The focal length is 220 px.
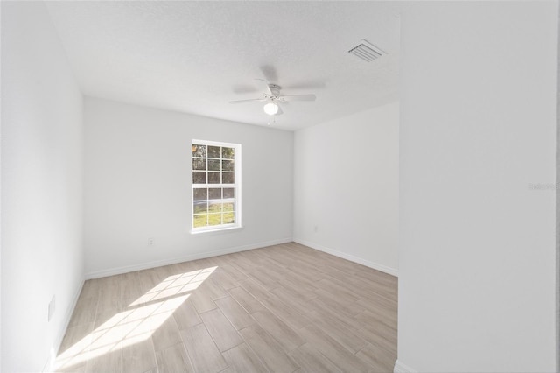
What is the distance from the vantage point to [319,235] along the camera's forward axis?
457cm

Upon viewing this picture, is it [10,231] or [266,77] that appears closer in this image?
[10,231]

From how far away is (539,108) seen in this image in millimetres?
1004

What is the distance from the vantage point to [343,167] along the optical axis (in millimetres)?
4090

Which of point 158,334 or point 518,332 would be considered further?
point 158,334

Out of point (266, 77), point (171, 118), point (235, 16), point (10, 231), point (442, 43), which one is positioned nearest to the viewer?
point (10, 231)

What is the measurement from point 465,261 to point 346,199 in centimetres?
281

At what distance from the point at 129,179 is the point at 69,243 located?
1.35 meters

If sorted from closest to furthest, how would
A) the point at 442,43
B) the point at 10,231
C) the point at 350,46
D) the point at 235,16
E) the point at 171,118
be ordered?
the point at 10,231, the point at 442,43, the point at 235,16, the point at 350,46, the point at 171,118

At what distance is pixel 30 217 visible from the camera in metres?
1.24

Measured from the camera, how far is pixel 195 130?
3906mm

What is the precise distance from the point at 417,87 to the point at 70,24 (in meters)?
2.53

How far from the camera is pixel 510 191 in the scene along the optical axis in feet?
3.57

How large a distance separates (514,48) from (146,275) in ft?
13.8

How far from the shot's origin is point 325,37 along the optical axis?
1800 millimetres

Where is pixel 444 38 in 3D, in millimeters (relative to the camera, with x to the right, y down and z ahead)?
(963, -870, 1315)

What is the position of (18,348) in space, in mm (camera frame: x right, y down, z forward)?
(-1248, 772, 1071)

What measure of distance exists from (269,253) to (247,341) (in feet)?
7.89

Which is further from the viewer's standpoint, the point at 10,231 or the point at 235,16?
the point at 235,16

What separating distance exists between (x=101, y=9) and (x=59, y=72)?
2.44 ft

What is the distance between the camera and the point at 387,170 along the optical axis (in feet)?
11.3

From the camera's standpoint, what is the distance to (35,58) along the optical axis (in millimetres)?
1352

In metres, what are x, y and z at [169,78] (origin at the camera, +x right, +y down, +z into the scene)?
(-1.25, -1.22, 2.53)
